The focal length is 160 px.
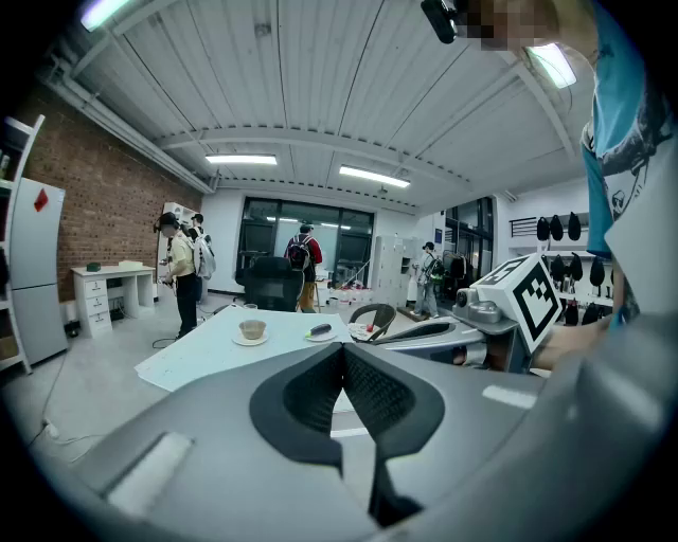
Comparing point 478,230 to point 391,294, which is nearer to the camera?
point 391,294

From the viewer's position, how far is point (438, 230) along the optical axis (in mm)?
4419

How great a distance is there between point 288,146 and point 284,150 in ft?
0.52

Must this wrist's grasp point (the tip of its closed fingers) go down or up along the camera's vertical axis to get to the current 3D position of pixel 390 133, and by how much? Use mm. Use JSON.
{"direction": "up", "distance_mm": 1815}

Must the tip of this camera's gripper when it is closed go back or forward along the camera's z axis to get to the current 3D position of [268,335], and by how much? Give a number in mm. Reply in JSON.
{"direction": "forward", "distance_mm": 515}

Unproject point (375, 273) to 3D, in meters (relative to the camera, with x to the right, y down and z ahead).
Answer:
(0.820, 0.185, 3.819)

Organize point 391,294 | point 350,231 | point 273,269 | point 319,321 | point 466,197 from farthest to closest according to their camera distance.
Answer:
point 350,231 → point 391,294 → point 466,197 → point 273,269 → point 319,321

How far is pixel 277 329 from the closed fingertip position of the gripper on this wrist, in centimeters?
70.9

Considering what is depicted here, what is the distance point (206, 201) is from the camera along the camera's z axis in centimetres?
317.0

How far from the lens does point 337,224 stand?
421.1 cm

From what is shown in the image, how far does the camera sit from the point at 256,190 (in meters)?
3.38

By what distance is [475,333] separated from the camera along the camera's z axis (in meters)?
0.11

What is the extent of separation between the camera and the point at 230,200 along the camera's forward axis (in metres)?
3.33

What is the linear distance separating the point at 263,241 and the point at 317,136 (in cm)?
289.6

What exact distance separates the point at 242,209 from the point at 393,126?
371.0 cm

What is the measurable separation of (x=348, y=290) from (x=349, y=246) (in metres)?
1.26

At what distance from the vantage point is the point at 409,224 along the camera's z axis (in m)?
4.22

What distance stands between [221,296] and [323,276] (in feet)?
7.93

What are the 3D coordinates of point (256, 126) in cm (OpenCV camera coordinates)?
(-118.5, -195.5, 165.1)

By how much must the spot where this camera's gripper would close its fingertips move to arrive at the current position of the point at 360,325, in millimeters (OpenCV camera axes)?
(204, 612, 1601)

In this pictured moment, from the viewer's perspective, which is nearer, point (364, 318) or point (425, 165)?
point (425, 165)

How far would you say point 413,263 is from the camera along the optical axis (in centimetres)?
363.8

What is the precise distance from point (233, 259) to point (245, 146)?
98.84 inches

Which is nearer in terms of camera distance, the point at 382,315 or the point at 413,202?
the point at 382,315

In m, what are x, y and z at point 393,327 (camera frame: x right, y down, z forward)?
(0.943, 1.126, 2.730)

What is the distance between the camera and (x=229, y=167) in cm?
269.2

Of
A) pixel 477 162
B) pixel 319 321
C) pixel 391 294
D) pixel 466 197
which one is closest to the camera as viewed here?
pixel 319 321
